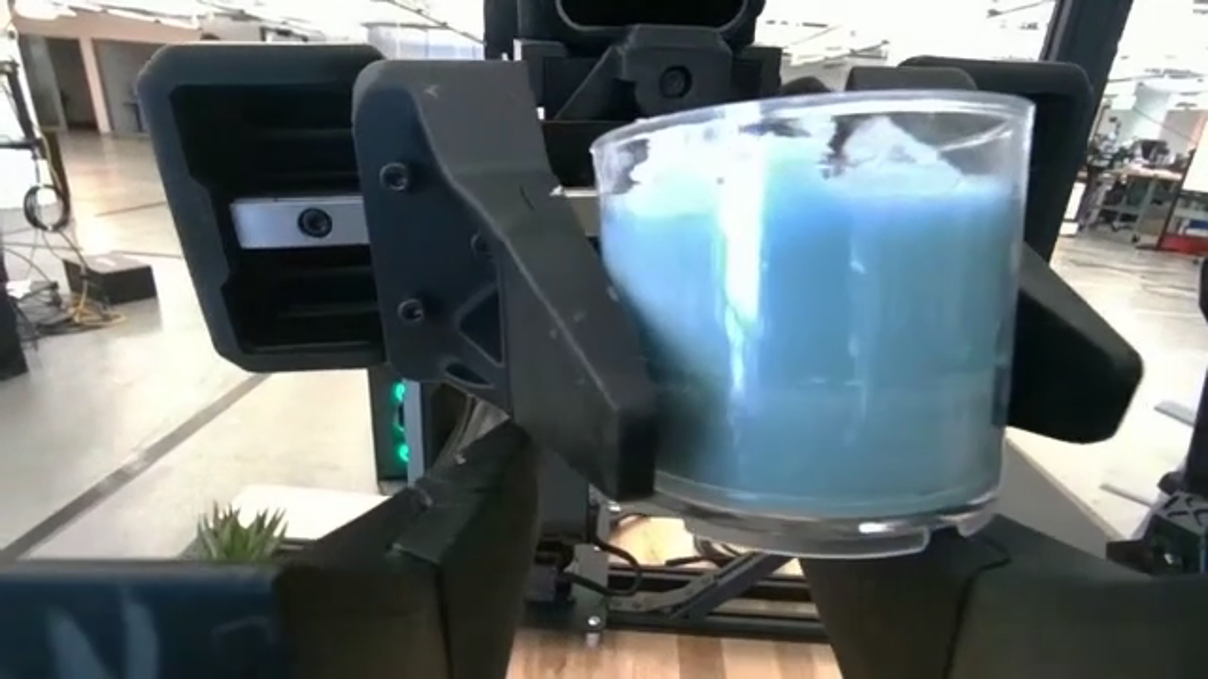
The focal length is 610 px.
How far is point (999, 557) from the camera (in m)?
0.060
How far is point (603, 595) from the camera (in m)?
0.631
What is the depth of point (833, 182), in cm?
6.0
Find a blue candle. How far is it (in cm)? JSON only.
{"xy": [812, 263], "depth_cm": 6.2}
